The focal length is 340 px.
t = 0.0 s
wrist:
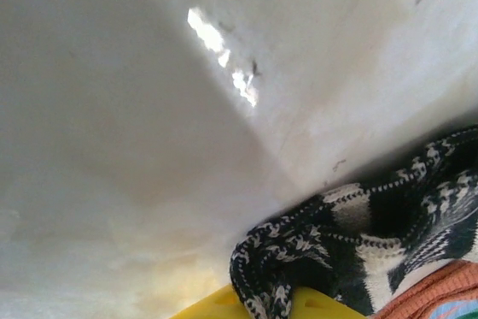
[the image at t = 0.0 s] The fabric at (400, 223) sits 0.09 m from the camera.
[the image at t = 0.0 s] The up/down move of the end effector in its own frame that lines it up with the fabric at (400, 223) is 0.02 m up.
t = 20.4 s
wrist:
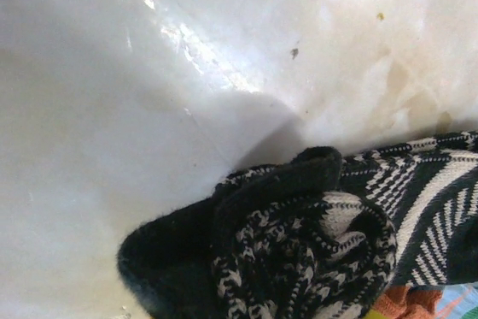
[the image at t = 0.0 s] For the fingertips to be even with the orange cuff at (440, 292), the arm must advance 0.09 m.
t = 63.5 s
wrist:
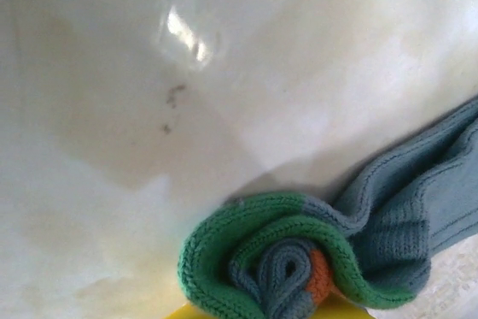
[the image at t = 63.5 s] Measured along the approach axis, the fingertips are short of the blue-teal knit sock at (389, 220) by 0.01 m.
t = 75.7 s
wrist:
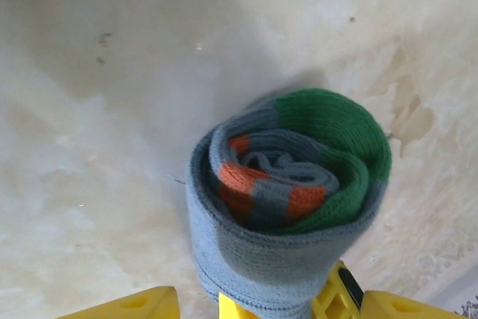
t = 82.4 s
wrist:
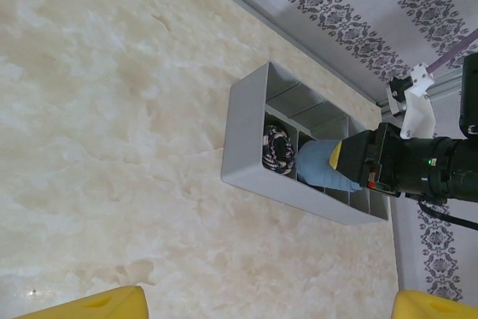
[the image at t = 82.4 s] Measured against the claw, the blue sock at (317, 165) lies right.
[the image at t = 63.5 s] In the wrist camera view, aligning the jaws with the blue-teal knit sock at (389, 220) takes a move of 0.03 m to the right and 0.02 m up.
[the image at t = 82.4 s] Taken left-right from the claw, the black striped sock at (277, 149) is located 0.01 m to the right.
